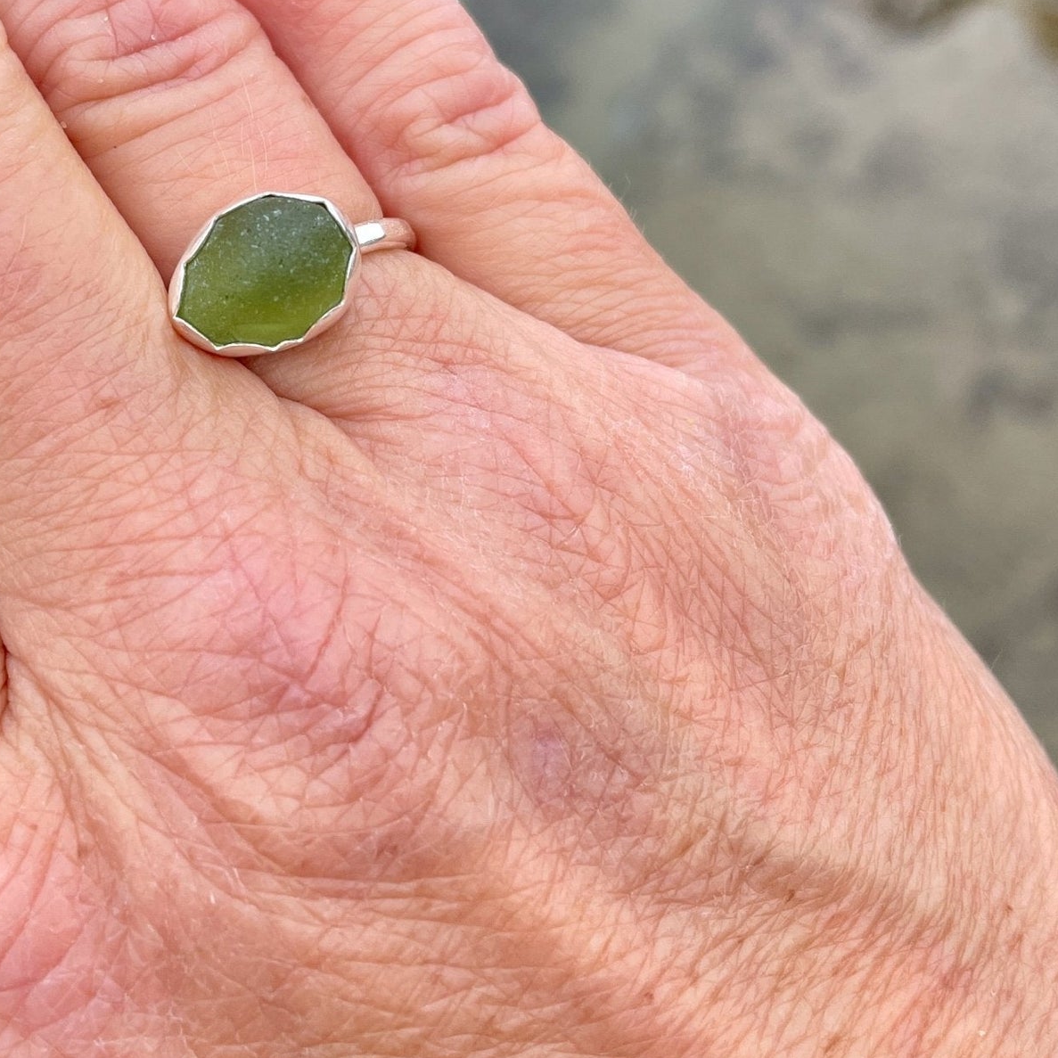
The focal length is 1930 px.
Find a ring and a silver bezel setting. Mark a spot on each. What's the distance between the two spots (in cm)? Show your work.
Ring: pixel (274, 272), depth ~ 12.2 cm
Silver bezel setting: pixel (290, 341), depth ~ 12.4 cm
Offset in the image plane ~ 0.5 cm
Depth offset = 12.4 - 12.2 = 0.2 cm
Straight-line distance = sqrt(offset in the image plane**2 + depth offset**2) = sqrt(0.5**2 + 0.2**2) = 0.5 cm
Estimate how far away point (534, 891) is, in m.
0.12
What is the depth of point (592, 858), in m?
0.12
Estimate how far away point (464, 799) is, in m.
0.12
